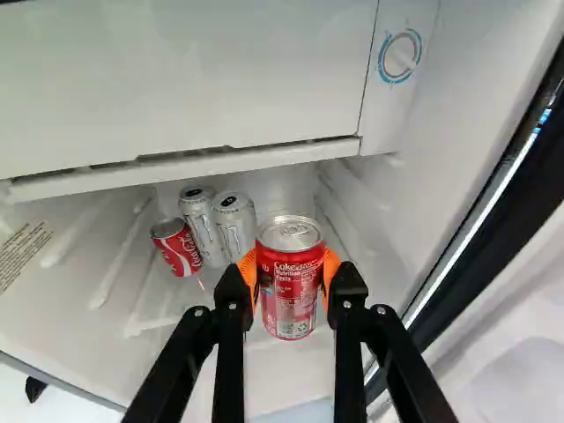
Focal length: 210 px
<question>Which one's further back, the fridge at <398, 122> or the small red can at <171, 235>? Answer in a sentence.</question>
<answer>Ranking the fridge at <398, 122> and the small red can at <171, 235> by depth, the farther comes out as the small red can.</answer>
